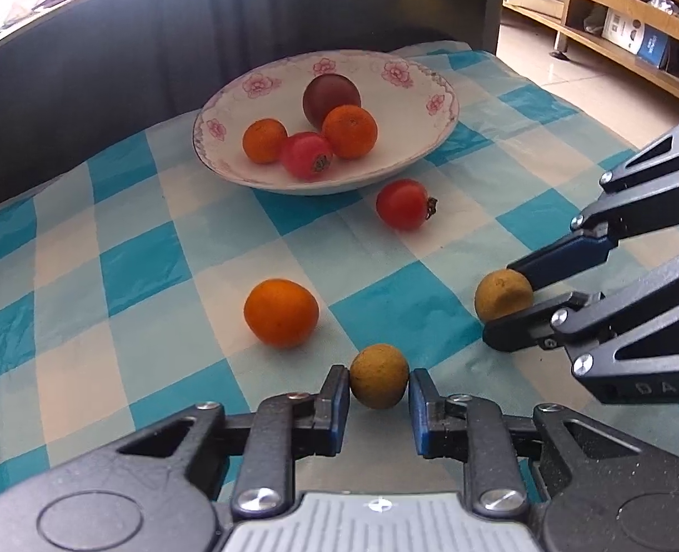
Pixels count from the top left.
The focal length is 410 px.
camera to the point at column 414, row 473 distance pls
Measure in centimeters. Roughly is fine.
14
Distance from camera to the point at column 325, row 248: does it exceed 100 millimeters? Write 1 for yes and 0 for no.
1
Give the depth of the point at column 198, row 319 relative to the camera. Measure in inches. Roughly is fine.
8
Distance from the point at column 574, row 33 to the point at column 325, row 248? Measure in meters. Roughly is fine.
1.22
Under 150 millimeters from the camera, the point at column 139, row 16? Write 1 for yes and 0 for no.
0
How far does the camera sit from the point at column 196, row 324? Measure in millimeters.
197
